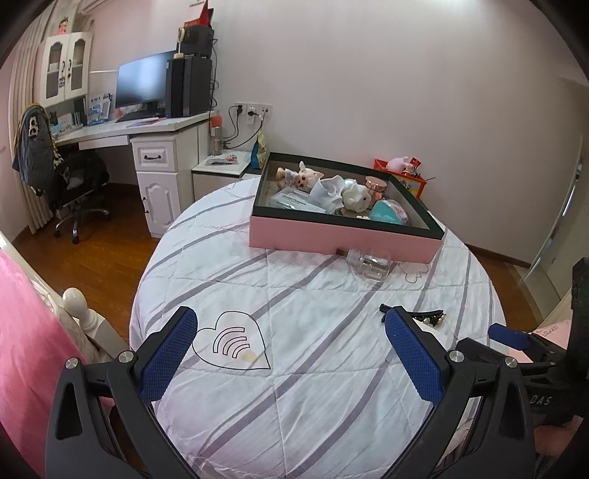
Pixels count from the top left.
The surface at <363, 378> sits 7 inches from the camera.
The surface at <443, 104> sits 42 inches from the camera.
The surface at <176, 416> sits 5 inches from the camera.
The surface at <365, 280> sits 11 inches from the camera.
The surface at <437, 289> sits 11 inches from the camera.
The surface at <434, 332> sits 8 inches from the camera.
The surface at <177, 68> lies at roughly 33 inches from the camera.
